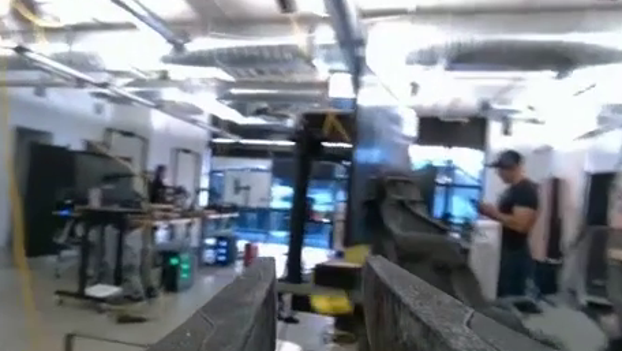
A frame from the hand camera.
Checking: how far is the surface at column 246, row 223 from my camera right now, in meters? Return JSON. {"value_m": 5.35}
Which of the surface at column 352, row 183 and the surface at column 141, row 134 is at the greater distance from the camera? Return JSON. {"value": "surface at column 141, row 134"}
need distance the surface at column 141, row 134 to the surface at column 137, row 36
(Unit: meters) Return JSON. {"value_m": 1.30}
